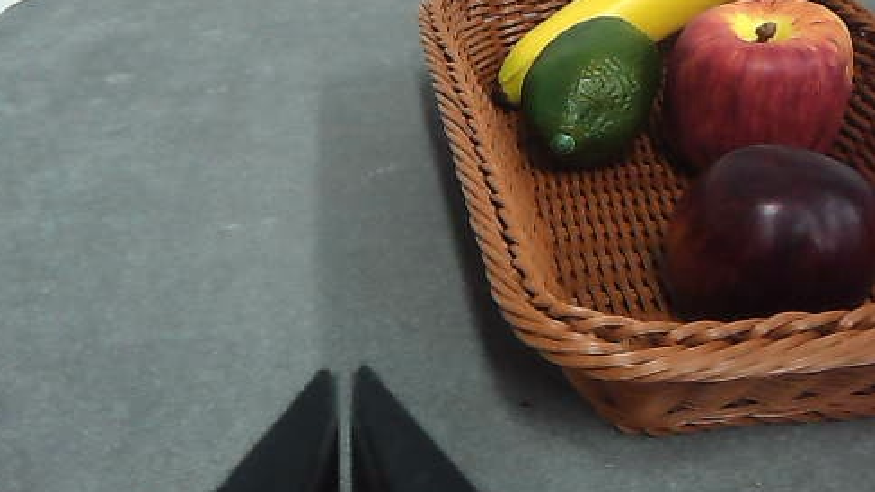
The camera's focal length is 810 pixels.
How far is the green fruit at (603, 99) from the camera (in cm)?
34.6
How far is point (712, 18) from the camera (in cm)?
33.3
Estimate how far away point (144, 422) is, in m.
0.279
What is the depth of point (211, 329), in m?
0.317
